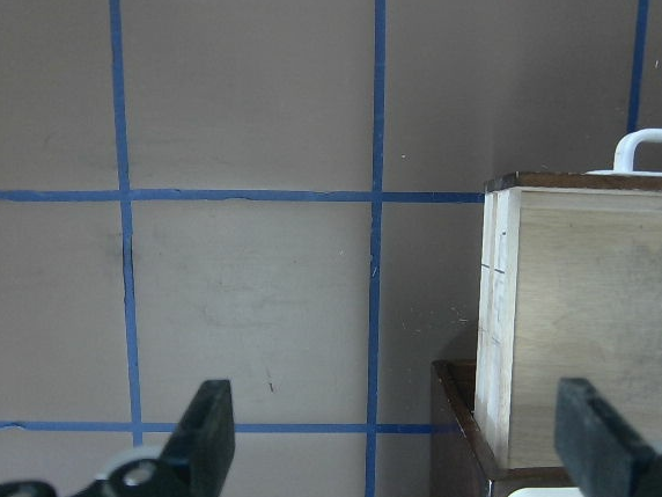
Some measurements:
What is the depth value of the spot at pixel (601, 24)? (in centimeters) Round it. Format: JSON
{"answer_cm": 49}
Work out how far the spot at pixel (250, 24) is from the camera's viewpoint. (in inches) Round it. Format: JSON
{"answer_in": 20}
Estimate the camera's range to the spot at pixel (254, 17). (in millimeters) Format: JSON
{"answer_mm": 496}
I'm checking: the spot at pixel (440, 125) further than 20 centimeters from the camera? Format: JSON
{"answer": true}
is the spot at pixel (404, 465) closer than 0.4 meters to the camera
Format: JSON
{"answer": false}
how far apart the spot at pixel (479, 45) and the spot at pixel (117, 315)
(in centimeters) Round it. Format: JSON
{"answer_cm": 43}
